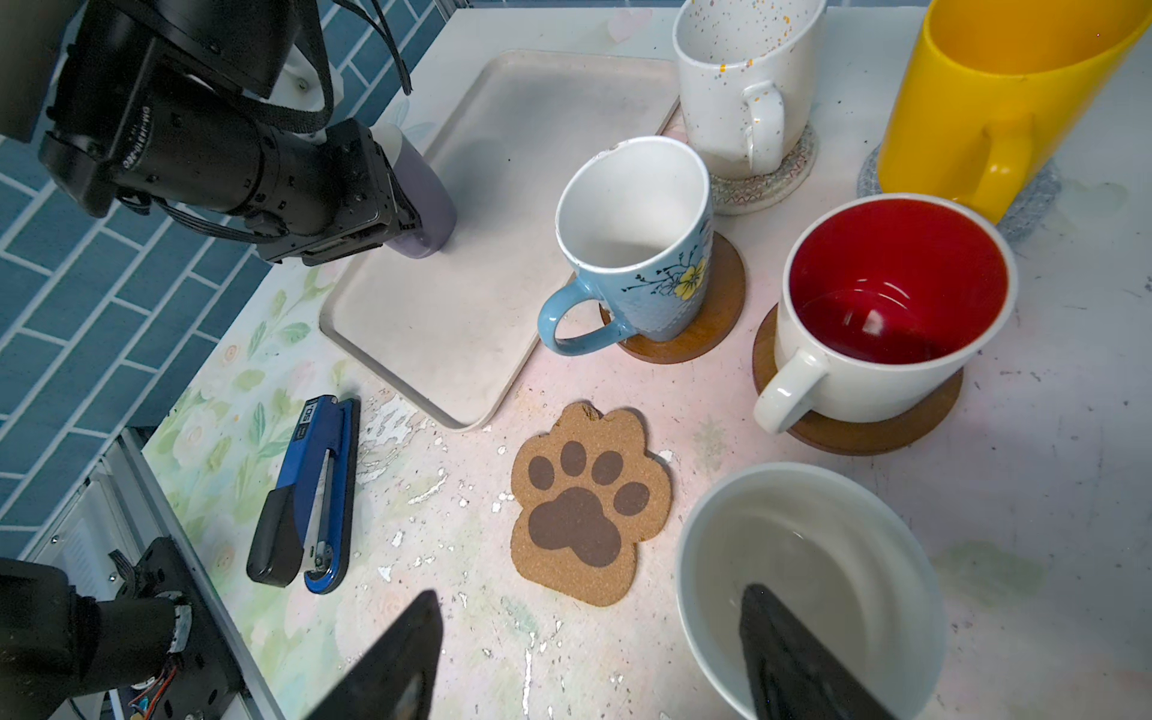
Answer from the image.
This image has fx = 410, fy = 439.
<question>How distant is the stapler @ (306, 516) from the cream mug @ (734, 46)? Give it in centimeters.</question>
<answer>47.0 centimetres</answer>
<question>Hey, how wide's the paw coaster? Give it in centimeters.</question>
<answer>11.5 centimetres</answer>
